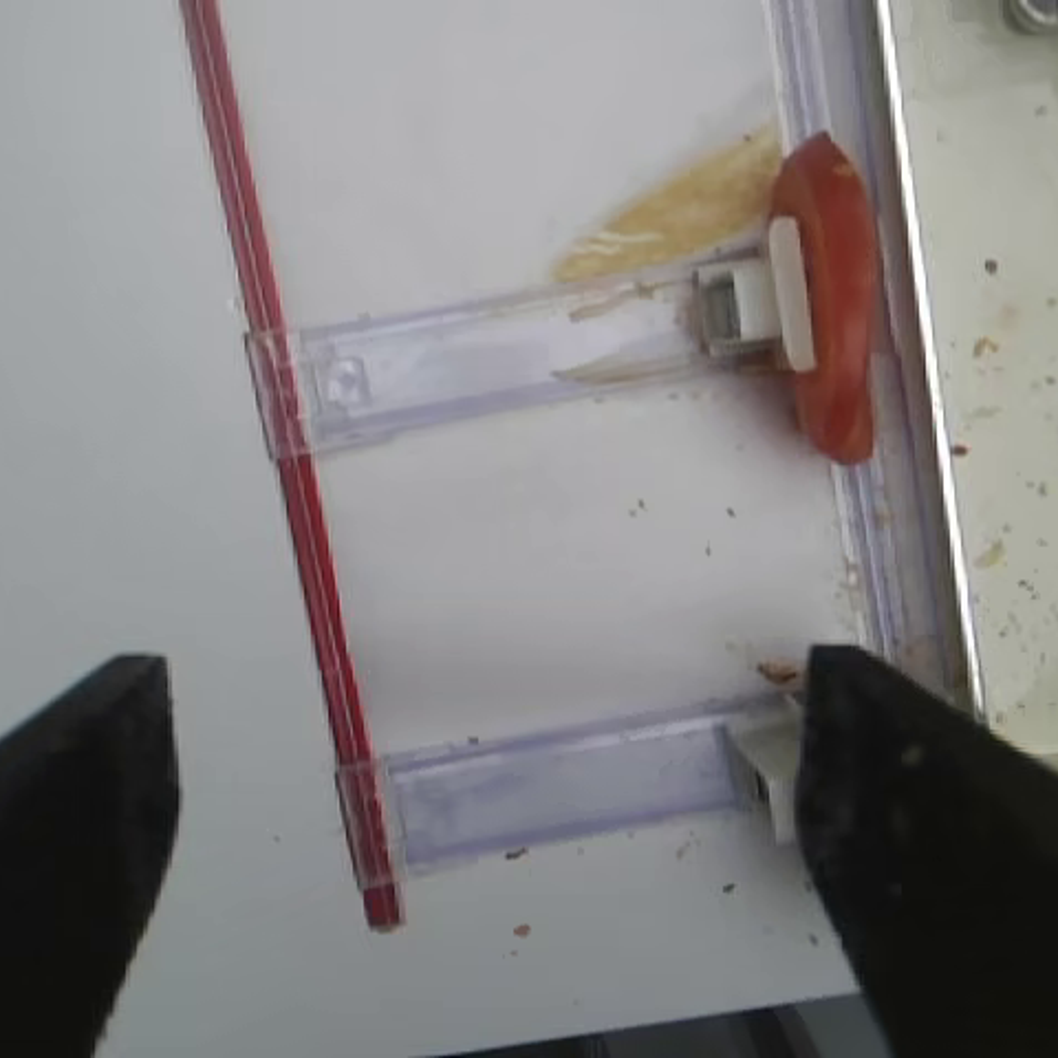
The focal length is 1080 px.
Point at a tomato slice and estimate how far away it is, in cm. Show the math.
Pixel: (818, 188)
Edge pixels: (813, 138), (854, 462)
Apparent span = √((854 − 813)² + (462 − 138)²) = 327 px
Actual span ≈ 8.8 cm
Distance from the camera = focal length × actual span / apparent span = 1080 × 8.8 / 327 = 29.1 cm
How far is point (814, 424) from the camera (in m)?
0.29
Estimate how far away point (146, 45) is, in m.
0.32
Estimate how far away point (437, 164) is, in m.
0.32
